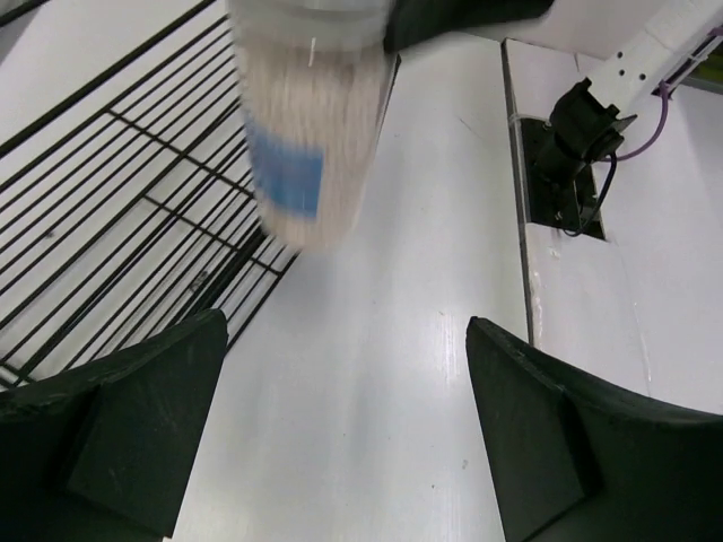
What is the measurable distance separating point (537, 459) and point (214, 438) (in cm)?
39.0

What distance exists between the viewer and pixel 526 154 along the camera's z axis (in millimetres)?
654

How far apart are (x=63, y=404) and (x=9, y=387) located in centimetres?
43.4

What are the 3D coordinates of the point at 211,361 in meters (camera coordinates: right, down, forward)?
(-0.047, 0.027, 0.139)

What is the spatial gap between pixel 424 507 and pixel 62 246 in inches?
18.15

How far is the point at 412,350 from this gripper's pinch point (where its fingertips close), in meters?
0.361

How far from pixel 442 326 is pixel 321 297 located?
145 millimetres

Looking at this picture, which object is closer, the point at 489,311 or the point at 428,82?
the point at 489,311

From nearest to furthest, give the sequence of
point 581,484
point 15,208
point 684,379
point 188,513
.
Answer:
point 581,484 < point 188,513 < point 15,208 < point 684,379

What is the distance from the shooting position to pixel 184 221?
509 mm

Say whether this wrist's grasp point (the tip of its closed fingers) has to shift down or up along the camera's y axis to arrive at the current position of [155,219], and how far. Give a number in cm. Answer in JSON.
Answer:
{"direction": "up", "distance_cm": 8.0}

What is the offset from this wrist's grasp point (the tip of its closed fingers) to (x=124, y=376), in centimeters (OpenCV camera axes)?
(-4.2, 0.4, -6.0)

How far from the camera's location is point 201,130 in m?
0.572

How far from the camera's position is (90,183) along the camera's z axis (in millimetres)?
508

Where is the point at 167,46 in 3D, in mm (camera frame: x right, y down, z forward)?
(-276, -325, 625)

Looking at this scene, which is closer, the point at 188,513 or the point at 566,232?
the point at 188,513

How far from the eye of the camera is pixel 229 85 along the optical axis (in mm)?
615

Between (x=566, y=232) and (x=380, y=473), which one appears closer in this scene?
(x=380, y=473)

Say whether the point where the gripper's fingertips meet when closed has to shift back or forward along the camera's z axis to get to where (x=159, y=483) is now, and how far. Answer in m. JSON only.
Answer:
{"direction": "back", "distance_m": 0.045}

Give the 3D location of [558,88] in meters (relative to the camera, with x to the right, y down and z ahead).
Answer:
(0.335, -0.318, 0.748)

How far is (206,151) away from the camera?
22.02 inches

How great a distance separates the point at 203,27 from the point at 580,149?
1.846 ft

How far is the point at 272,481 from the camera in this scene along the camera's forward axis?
0.412 meters

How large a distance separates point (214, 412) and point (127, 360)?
36.1 centimetres

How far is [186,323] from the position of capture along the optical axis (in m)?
0.131

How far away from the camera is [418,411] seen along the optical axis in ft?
1.539

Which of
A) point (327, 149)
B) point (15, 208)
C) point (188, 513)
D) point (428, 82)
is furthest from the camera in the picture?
point (428, 82)
